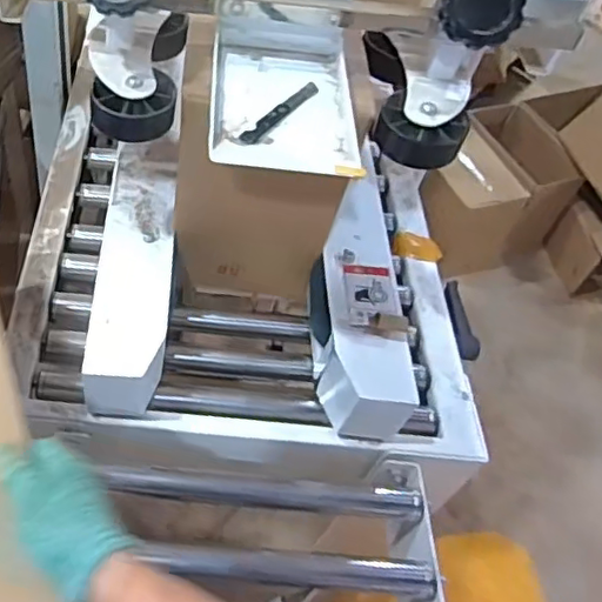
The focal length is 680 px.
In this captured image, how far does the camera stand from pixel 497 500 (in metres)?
1.84

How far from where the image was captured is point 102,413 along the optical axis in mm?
693

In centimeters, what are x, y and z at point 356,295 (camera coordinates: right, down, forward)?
(5.5, -0.9, 75.6)

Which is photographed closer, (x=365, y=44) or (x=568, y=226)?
(x=365, y=44)

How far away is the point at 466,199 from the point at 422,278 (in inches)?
38.73

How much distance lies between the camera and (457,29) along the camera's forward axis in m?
0.58

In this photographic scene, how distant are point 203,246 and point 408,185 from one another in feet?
1.27

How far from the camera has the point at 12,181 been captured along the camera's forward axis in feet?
4.68

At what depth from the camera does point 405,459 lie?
2.534 feet

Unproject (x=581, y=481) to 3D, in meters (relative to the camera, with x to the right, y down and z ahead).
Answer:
(0.644, 0.417, 1.821)

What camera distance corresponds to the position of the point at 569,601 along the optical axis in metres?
1.77

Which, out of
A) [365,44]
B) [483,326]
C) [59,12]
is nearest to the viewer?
[365,44]

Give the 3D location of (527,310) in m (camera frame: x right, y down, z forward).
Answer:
(0.635, 0.016, 2.142)

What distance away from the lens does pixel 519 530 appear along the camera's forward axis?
180.4cm

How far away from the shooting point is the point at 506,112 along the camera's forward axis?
2.26 m

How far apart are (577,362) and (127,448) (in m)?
1.70

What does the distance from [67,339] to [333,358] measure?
29.2cm

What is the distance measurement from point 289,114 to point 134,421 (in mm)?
354

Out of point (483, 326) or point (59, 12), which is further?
point (483, 326)

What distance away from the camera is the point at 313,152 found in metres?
0.56

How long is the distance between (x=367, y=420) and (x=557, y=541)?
1225 mm

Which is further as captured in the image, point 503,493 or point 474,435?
point 503,493

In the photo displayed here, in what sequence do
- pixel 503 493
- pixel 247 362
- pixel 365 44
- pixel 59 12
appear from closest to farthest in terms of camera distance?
pixel 365 44 → pixel 247 362 → pixel 59 12 → pixel 503 493
